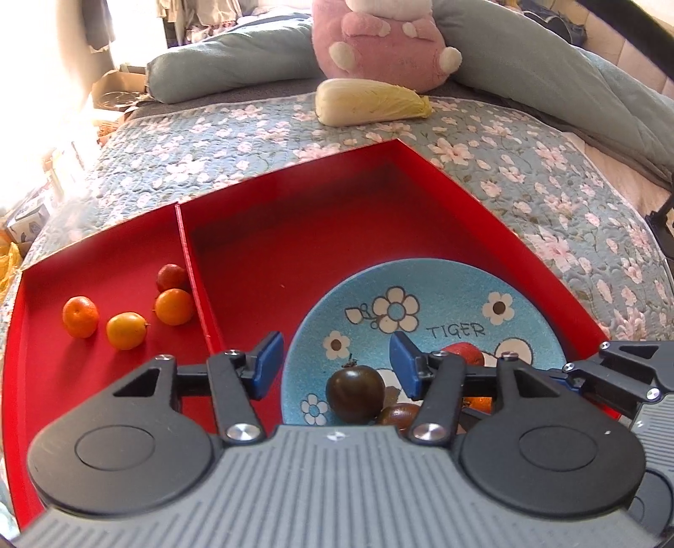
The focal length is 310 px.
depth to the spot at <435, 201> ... 298 mm.
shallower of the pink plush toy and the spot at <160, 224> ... The spot at <160, 224>.
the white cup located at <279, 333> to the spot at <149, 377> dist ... No white cup visible.
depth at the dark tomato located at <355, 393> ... 173 mm.
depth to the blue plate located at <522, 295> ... 232 mm.
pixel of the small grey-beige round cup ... Not in view.
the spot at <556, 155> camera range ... 434 mm.
